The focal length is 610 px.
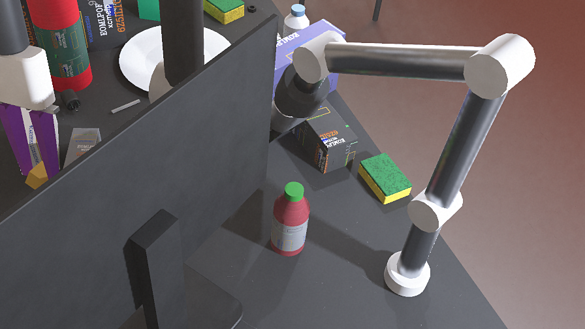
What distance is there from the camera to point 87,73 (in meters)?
1.259

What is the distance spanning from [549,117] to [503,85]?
220.6 centimetres

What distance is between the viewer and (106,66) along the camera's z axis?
132.0cm

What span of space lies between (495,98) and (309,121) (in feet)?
1.657

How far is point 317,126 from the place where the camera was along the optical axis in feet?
3.765

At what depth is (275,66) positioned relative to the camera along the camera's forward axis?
1.135 m

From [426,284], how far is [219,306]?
0.334 metres

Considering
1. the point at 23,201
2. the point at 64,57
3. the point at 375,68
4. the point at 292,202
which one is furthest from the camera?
the point at 64,57

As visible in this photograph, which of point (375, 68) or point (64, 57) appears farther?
point (64, 57)

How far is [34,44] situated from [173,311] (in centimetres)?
73.8

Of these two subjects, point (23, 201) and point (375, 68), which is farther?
point (375, 68)

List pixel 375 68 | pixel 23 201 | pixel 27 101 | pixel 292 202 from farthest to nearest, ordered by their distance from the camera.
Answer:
pixel 292 202 > pixel 375 68 > pixel 27 101 > pixel 23 201

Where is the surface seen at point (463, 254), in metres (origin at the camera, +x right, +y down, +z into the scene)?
(0.597, 0.314, 2.135)

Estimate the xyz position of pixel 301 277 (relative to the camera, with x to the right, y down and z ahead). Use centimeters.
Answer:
(1.6, 18.7, 100.6)

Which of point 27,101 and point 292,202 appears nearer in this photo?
point 27,101

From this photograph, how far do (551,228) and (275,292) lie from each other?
1.598 meters

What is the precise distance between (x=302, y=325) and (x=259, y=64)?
1.383ft

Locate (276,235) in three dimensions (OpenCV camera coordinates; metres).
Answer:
(-0.026, 0.116, 1.002)

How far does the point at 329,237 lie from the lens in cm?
106.6

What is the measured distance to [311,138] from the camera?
3.803 feet

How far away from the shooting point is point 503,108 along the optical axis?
2.680 m

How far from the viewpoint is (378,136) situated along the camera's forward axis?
249.8 cm

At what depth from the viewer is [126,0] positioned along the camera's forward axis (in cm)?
149.0
